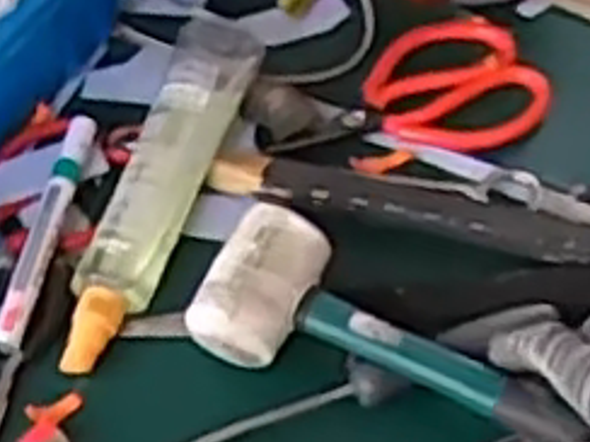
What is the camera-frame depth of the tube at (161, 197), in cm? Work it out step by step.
Edge pixels: (230, 23), (73, 375)
True size across the line of sight ≈ 20.1 cm
Size in pixels = √((230 - 73)² + (375 - 23)²) = 385 px
Focal length ≈ 1380 px
Distance from the camera = focal length × true size / size in pixels = 1380 × 20.1 / 385 = 72.0 cm
